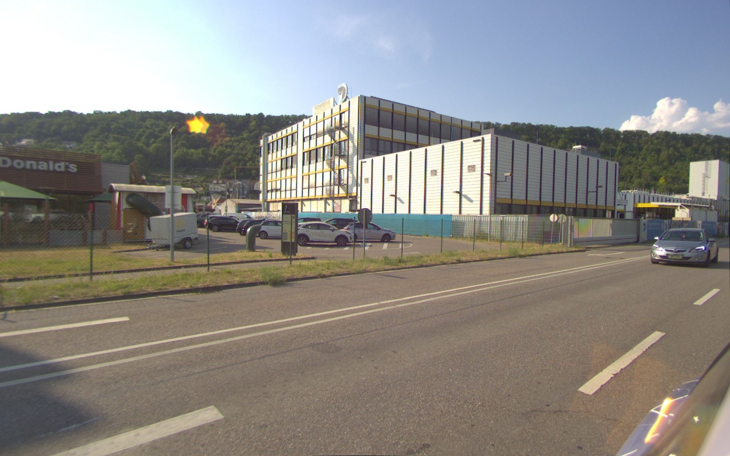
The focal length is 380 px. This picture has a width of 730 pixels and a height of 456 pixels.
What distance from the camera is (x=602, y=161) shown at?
45.8 meters

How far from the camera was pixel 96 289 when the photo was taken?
7352mm

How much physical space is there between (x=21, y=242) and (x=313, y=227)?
50.7ft

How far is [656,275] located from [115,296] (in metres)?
14.1

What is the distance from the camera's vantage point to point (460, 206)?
37.2 metres

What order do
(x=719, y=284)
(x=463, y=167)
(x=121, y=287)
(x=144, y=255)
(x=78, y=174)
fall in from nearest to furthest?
(x=121, y=287)
(x=719, y=284)
(x=144, y=255)
(x=78, y=174)
(x=463, y=167)

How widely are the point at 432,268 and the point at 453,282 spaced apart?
2950 millimetres

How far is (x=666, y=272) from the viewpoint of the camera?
39.2ft

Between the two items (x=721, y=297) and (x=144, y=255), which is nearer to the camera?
(x=721, y=297)

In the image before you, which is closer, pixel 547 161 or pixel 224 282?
pixel 224 282

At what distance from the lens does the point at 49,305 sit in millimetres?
6570

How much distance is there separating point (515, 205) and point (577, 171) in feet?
32.2

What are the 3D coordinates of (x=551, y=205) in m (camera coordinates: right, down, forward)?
(20.29, -1.92, 40.12)

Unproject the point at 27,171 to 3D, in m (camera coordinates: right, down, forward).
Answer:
(-22.41, -3.40, 25.47)

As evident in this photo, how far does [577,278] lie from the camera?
10.6 m

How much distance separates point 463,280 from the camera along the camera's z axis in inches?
386

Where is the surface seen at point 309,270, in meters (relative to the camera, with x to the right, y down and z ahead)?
(-1.42, 1.28, 10.65)

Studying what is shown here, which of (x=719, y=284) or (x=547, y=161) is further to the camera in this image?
(x=547, y=161)

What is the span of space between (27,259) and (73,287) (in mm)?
8440

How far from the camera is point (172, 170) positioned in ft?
46.5

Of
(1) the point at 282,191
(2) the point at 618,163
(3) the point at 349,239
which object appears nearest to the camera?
(3) the point at 349,239

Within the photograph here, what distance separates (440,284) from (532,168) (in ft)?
109

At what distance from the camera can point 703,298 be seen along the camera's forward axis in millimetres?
7678
